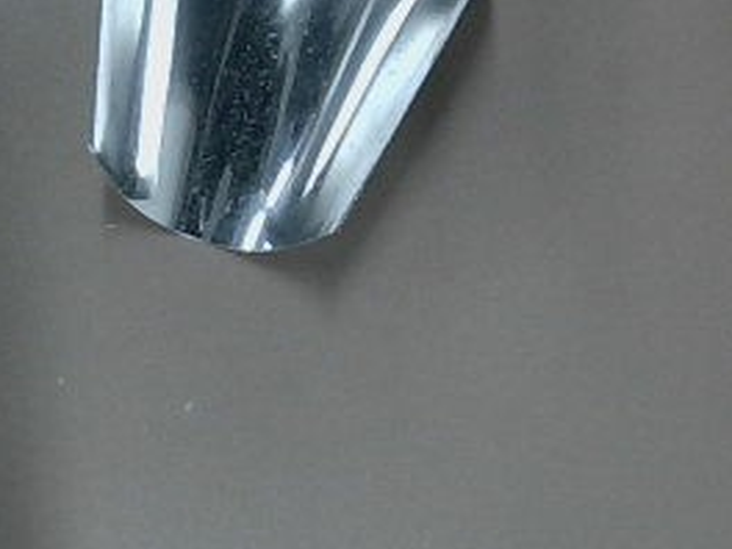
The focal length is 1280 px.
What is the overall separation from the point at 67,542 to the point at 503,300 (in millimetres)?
135

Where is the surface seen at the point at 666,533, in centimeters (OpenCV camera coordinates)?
(8.1, 7.1, 35.8)

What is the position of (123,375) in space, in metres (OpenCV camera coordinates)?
(-0.065, 0.027, 0.341)

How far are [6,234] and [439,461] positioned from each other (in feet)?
0.434

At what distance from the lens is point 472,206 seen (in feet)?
1.159

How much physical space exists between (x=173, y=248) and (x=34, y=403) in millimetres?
57

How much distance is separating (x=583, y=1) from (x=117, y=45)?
0.125 m

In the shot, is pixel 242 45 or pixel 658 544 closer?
pixel 242 45

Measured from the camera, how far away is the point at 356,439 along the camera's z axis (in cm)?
34.9

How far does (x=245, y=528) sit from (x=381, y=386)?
53 millimetres

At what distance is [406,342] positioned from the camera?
35.1cm

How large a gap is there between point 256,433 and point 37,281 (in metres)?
0.072

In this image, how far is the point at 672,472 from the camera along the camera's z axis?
0.359 m

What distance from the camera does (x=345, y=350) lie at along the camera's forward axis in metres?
0.349

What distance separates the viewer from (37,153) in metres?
0.339

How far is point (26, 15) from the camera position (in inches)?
13.34

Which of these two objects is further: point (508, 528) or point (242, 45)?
point (508, 528)

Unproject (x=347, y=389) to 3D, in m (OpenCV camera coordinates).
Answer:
(-0.005, 0.031, 0.349)

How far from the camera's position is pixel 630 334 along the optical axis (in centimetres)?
35.8

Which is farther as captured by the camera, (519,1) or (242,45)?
(519,1)

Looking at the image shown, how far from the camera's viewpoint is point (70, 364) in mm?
340
